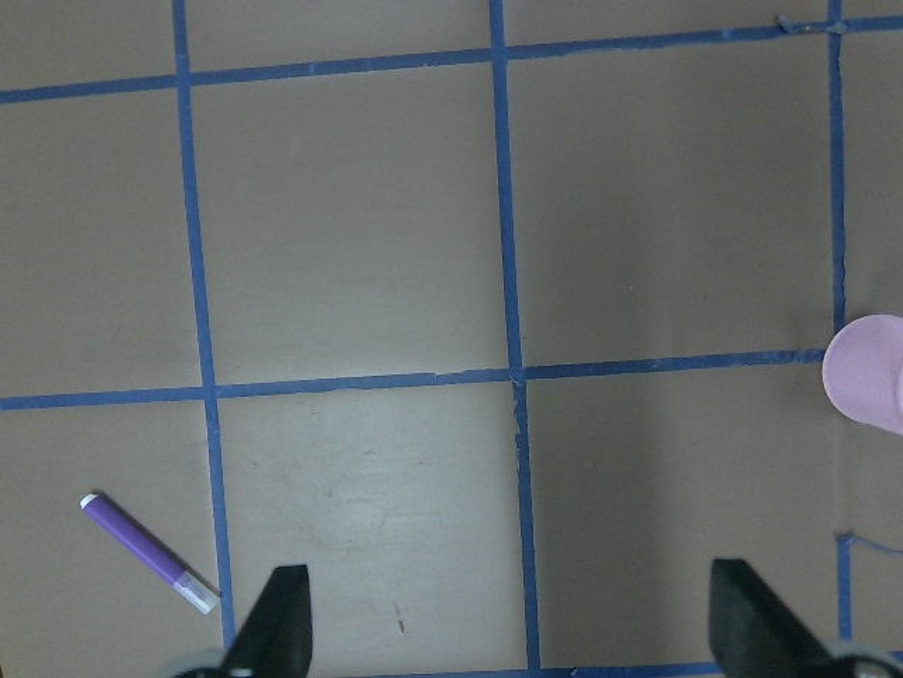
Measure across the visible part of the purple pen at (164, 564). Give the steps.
Real size: about 13.4 cm
Endpoints: (85, 496), (213, 606)
Size in pixels = sqrt((213 - 85)^2 + (606 - 496)^2) = 169 px
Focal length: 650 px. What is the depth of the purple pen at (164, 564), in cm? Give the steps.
Distance from the camera = focal length * real size / size in pixels = 650 * 13.4 / 169 = 51.5 cm
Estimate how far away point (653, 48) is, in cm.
48.2
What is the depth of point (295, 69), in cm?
49.4
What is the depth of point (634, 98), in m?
0.485
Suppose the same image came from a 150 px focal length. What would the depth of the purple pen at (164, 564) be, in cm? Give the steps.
Distance from the camera = focal length * real size / size in pixels = 150 * 13.4 / 169 = 11.9 cm
